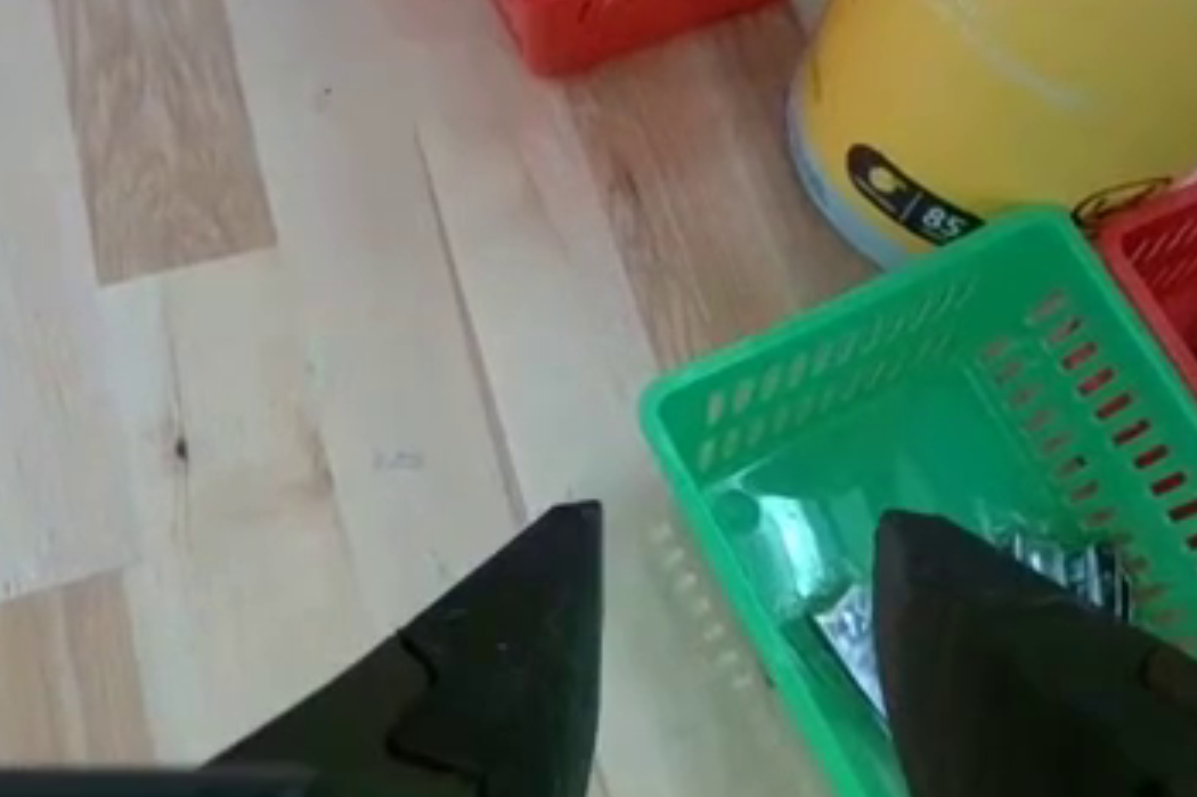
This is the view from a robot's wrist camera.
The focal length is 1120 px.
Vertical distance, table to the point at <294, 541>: 0.00 m.
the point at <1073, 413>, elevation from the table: 0.03 m.
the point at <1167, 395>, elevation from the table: 0.06 m.
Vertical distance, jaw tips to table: 0.17 m.
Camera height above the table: 0.27 m.
